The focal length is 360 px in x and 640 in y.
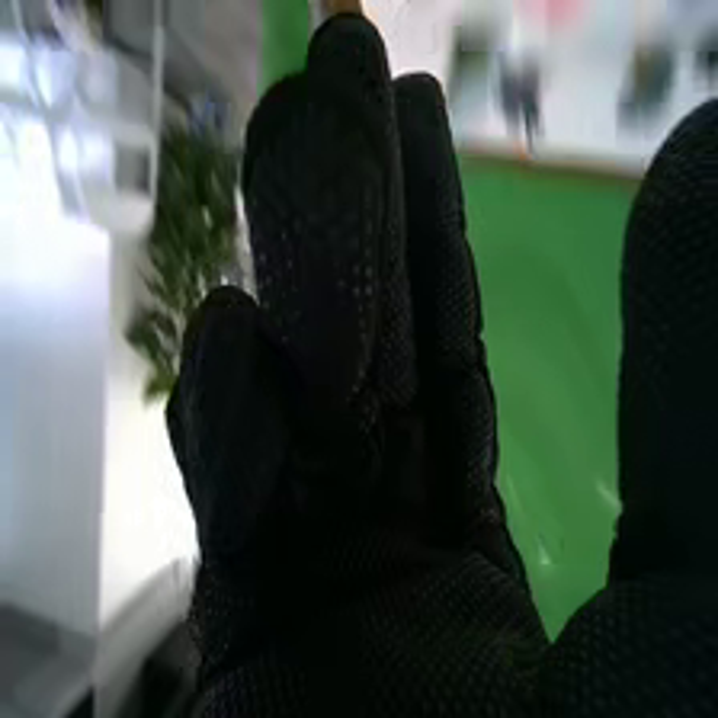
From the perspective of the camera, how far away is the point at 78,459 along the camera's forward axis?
2382 millimetres

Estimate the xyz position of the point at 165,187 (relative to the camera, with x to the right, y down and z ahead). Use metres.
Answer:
(-1.392, -0.670, 2.538)

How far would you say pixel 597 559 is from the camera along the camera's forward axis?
1.201 metres

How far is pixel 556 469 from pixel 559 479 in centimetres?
2.1

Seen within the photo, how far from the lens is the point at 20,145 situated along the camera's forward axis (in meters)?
2.303

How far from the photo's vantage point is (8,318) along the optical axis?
7.739 ft

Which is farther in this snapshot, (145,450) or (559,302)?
(145,450)

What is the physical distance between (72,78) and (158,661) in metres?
2.285

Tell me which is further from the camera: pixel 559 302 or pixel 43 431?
pixel 43 431

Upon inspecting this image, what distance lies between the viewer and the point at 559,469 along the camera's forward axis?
47.07 inches

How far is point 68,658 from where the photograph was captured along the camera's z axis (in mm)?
2426

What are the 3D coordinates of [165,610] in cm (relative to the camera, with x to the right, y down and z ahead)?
(-155.6, 112.9, 283.4)

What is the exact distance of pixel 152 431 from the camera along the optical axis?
8.871 feet

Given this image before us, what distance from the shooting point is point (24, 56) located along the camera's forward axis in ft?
7.115

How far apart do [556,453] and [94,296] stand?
8.789 ft

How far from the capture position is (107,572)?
2.432 meters

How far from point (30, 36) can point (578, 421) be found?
3108mm

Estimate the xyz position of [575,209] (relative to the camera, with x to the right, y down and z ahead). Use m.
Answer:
(0.673, -0.260, 1.136)

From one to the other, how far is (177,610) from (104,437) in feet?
3.473

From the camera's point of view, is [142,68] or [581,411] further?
[142,68]

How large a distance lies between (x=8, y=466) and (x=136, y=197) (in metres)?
1.342
